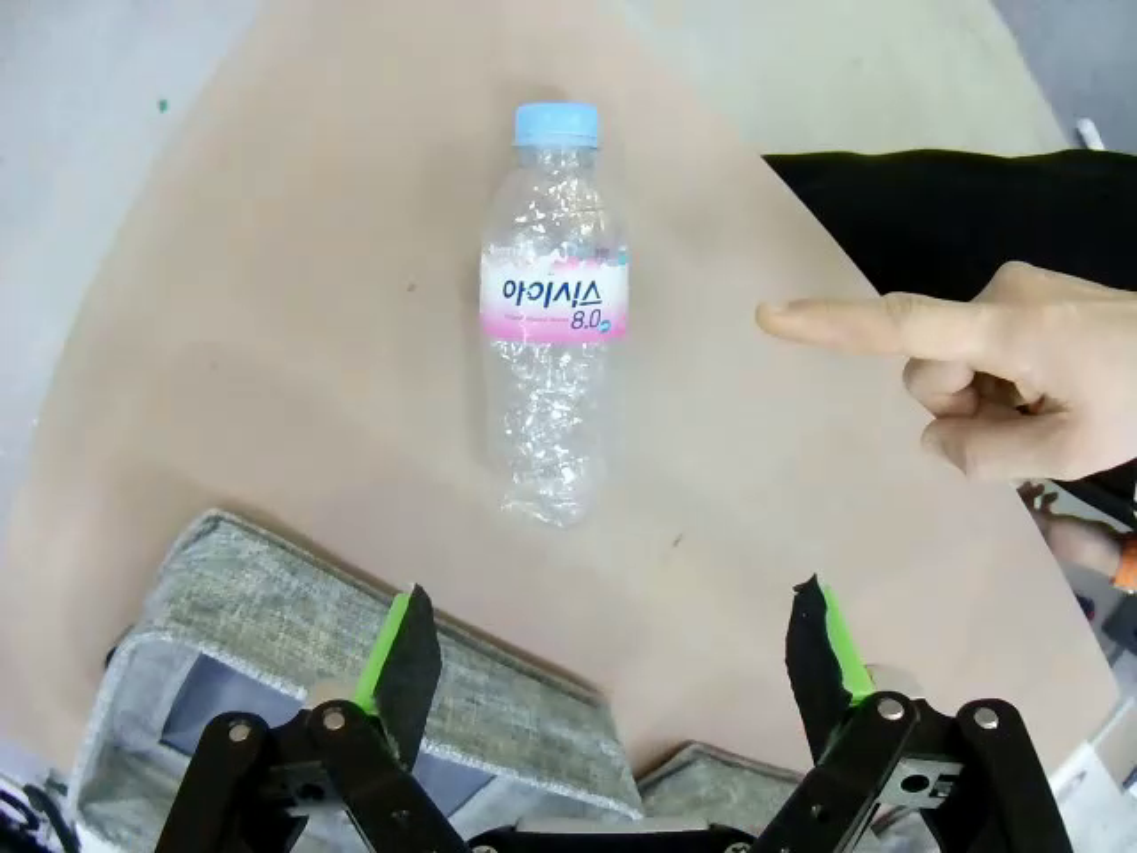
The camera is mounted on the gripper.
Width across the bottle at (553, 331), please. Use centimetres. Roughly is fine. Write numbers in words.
Six centimetres
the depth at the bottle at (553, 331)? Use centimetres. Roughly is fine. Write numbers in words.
Twenty-three centimetres
